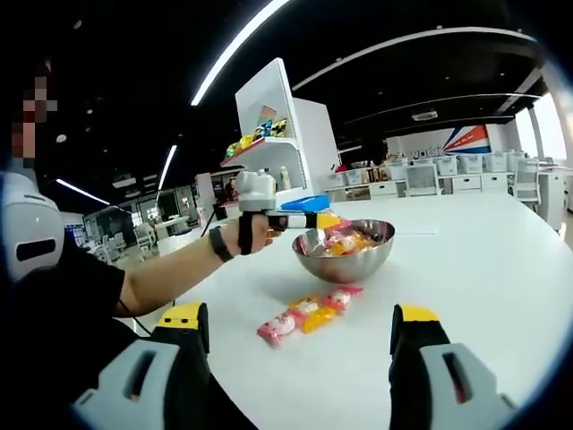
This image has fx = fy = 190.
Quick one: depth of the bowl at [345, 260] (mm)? 261 millimeters
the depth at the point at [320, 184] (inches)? 127.7 inches
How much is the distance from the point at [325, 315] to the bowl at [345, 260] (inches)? 3.4 inches
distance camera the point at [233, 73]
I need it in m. 2.190 meters
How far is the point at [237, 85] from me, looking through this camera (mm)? 2533 millimeters
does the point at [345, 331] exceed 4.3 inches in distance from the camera yes
